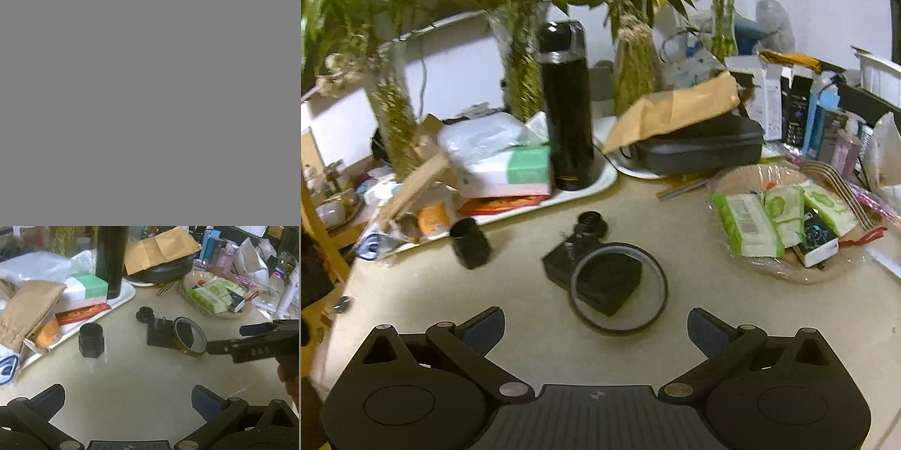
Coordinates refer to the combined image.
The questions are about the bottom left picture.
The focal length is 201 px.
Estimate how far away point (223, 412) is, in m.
0.079
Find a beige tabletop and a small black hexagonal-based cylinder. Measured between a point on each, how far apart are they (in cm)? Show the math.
Beige tabletop: pixel (130, 376), depth ≈ 32.2 cm
Small black hexagonal-based cylinder: pixel (91, 341), depth ≈ 31.7 cm
Gap in the image plane ≈ 8.4 cm
Depth gap = 32.2 − 31.7 = 0.5 cm
Total distance = √(gap in the image plane² + depth gap²) = √(8.4² + 0.5²) = 8.4 cm
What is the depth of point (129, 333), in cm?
39.6
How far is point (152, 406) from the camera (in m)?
0.285
